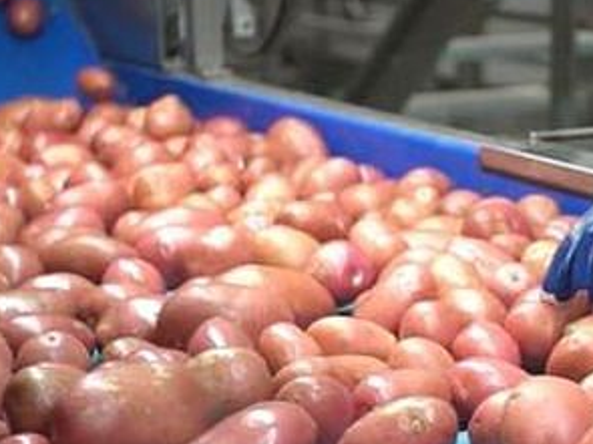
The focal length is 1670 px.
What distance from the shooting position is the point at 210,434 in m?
1.29

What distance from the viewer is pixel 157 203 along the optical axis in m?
2.25

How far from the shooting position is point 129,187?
233cm

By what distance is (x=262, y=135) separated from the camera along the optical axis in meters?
2.75

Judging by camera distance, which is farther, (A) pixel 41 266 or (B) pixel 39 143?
(B) pixel 39 143

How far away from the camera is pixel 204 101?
2.96m

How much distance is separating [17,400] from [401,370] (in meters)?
0.32

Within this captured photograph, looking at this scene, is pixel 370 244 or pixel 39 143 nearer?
pixel 370 244

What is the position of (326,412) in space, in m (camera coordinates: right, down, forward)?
(0.02, 0.16, 1.37)

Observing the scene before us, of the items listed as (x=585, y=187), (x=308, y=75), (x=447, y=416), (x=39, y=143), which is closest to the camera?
(x=447, y=416)

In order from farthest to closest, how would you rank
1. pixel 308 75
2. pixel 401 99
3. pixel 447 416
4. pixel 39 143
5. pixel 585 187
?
pixel 308 75 > pixel 401 99 > pixel 39 143 > pixel 585 187 > pixel 447 416

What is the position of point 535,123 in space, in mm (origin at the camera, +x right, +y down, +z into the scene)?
(706, -293, 4925)

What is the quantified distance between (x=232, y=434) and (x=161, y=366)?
0.43 ft

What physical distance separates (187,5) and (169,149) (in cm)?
56

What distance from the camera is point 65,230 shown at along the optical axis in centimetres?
207

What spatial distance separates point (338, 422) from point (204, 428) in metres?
0.11

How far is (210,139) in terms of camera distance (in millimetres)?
2586

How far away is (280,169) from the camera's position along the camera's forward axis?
8.07 feet

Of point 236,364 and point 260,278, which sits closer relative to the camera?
point 236,364

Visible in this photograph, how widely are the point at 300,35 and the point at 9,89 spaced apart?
12.0ft

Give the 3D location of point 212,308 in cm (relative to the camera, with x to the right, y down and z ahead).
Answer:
(-8, 8, 159)

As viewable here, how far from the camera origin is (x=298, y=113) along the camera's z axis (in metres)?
2.69

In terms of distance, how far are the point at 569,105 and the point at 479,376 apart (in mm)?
3037
